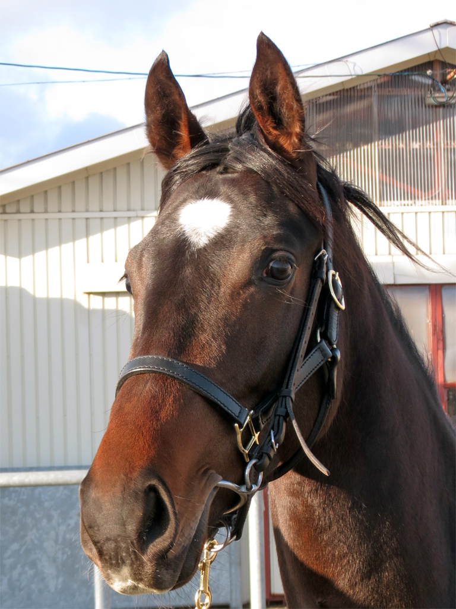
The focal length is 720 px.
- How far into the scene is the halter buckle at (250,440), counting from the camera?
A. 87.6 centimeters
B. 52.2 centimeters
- A. 87.6 centimeters
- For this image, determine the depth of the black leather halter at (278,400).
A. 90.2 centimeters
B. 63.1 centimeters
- A. 90.2 centimeters
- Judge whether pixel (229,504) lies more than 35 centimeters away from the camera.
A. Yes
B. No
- A. Yes
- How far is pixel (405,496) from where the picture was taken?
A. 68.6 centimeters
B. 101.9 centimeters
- B. 101.9 centimeters
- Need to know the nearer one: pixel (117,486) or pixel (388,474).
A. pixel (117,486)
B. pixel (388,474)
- A. pixel (117,486)
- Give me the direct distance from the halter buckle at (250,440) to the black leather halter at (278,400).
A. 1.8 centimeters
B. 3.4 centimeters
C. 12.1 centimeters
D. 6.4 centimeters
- D. 6.4 centimeters
